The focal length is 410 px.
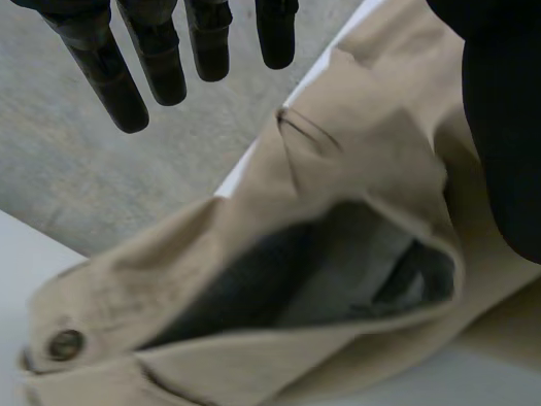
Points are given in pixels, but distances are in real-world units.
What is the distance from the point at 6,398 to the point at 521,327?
258mm

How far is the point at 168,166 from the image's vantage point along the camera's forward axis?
0.516 meters

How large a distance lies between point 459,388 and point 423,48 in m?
0.185

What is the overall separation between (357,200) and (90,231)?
0.484 metres

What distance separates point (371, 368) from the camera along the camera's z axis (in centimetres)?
14.1

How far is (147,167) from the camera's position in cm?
50.9

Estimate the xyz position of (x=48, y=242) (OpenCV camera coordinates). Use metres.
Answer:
(-0.253, 0.046, 0.470)

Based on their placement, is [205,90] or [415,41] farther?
[205,90]

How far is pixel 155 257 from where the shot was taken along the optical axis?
27.0 cm

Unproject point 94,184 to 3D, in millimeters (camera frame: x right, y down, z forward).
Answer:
(-211, -21, 496)

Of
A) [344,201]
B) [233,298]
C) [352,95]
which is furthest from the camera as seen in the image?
[352,95]

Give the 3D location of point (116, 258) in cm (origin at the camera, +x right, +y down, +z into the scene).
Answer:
(-9.6, 3.5, 25.7)

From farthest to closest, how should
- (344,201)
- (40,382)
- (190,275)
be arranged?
(190,275) → (40,382) → (344,201)

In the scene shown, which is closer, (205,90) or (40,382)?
(40,382)

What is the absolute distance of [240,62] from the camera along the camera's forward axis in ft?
1.677

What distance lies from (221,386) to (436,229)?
9.4 centimetres

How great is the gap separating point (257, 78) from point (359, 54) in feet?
0.754

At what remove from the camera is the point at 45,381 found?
15.3 centimetres

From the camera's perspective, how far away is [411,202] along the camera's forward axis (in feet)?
0.287

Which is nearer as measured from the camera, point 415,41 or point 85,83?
point 415,41

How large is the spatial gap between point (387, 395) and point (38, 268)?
0.381 m

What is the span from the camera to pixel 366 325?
0.315ft

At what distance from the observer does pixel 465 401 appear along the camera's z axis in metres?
0.119
